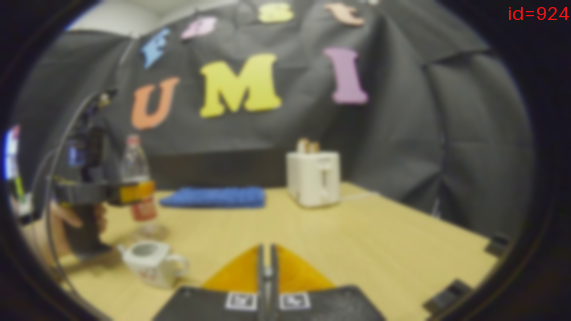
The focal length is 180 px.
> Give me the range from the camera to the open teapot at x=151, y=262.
4.4 inches.
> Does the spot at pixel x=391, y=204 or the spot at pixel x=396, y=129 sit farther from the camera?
The spot at pixel x=396, y=129.
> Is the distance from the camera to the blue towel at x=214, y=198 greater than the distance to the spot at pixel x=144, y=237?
Yes.
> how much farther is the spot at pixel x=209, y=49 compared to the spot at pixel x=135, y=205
18.3 inches.
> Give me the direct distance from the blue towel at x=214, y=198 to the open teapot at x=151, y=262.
15.7 inches.
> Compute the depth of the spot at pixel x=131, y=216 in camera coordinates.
9.1 inches.
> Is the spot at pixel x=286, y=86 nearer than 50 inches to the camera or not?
Yes.
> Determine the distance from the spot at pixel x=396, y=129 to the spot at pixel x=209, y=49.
39.7 inches.
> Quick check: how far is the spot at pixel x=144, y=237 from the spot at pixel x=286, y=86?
29.4 inches.
